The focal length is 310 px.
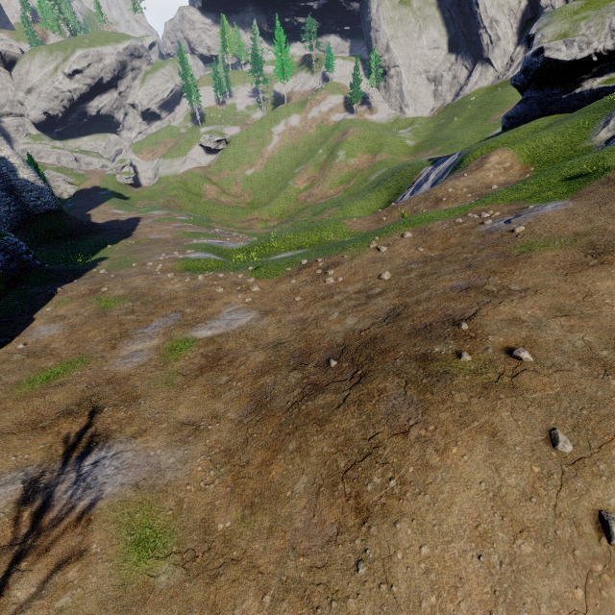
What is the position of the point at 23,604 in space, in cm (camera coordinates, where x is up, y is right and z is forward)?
(-393, -376, 407)

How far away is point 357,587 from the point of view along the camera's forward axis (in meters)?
3.48

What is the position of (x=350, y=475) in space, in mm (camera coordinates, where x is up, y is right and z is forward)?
(-2318, 591, 4250)

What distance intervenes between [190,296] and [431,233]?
9.08 m

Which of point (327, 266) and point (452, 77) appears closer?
point (327, 266)

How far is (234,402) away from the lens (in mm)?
6496

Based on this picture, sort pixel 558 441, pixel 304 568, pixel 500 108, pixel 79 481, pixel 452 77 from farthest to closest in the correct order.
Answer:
pixel 452 77 → pixel 500 108 → pixel 79 481 → pixel 304 568 → pixel 558 441

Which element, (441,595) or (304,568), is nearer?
(441,595)

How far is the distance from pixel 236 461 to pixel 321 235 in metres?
15.6

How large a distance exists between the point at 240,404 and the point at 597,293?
6.91m

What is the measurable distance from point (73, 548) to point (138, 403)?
282cm

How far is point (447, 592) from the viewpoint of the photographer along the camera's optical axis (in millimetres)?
3172

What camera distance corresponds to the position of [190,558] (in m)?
4.32

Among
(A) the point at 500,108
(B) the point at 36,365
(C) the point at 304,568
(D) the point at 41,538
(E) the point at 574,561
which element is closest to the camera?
(E) the point at 574,561

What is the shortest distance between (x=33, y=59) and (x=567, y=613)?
372ft

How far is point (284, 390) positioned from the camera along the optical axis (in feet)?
20.3

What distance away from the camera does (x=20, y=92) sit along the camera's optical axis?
237 feet

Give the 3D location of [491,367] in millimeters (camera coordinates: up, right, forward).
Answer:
(-861, 2637, 4406)

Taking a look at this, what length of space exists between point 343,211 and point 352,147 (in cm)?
2693

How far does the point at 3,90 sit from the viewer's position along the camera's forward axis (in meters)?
71.9

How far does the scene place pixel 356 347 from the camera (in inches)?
247

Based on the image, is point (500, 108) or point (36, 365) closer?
point (36, 365)

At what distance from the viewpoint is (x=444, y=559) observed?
3.30 m
